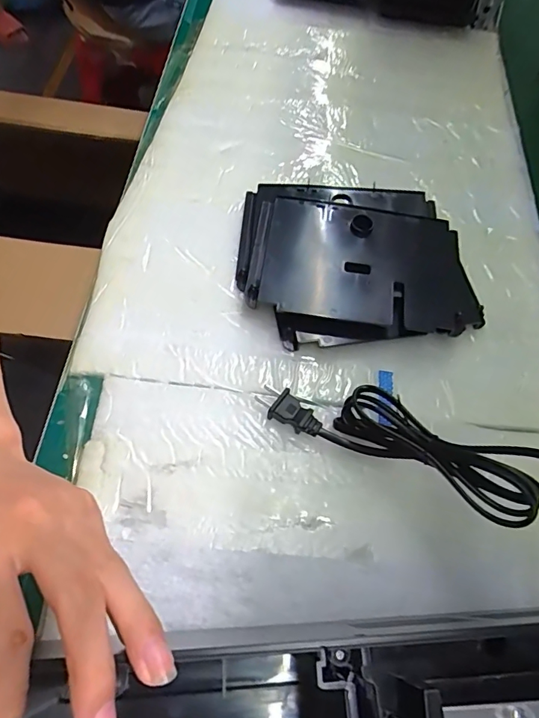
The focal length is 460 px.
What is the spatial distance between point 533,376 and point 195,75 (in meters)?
0.52

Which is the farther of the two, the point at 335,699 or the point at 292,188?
the point at 292,188

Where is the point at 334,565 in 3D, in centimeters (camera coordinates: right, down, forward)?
(4.5, 14.3, 31.8)

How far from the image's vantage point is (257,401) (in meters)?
0.36

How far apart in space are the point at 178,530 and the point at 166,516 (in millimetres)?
13

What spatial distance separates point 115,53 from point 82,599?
4.128ft

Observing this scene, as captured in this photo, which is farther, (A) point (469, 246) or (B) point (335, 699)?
(A) point (469, 246)

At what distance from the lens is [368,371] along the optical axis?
38.6cm

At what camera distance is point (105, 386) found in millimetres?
368

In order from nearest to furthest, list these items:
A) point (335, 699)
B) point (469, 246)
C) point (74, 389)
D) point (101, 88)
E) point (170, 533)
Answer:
point (335, 699)
point (170, 533)
point (74, 389)
point (469, 246)
point (101, 88)

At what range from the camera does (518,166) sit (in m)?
0.51

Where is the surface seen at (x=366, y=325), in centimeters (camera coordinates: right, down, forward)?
(8.0, -2.7, 37.8)

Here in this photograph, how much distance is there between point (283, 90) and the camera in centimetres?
54.8

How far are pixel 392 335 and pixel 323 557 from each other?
7.16 inches

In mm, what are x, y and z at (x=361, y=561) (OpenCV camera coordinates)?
(64, 141, 320)

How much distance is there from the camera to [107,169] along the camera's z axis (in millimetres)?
1234

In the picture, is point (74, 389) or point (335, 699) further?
point (74, 389)

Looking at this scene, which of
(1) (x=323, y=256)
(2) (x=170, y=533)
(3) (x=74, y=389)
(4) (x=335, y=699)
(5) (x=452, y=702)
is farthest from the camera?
(1) (x=323, y=256)

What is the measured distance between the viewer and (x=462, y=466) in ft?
0.99

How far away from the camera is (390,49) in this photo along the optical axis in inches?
23.61

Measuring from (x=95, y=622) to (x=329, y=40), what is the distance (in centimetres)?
68.5

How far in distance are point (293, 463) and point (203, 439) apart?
0.233 feet

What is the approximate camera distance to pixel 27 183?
1.33 m
